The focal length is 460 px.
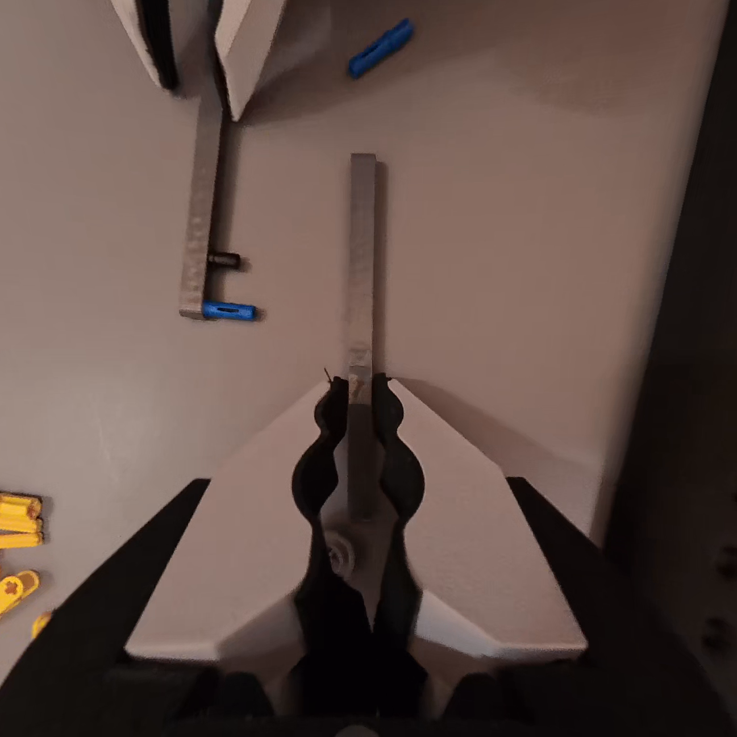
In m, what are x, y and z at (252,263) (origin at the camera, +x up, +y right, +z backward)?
(0.033, -0.039, -0.160)

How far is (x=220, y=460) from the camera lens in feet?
0.492

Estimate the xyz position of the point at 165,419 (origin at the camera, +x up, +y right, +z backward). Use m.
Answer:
(-0.019, -0.069, -0.152)

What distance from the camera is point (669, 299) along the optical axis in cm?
15.3

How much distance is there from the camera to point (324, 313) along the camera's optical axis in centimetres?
15.8

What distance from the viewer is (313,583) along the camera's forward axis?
0.225ft

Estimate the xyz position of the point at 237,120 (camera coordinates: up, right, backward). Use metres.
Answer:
(0.080, -0.044, -0.167)

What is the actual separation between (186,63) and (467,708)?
0.651ft

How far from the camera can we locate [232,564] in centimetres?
7.2

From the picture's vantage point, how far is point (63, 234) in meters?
0.162

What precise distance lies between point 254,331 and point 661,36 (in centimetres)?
16.5

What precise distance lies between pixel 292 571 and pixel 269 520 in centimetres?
1.3

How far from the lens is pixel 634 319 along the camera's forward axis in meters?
0.157

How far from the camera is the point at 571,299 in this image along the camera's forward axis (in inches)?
6.21

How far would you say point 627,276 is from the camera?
159 millimetres

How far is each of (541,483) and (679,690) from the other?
96 millimetres
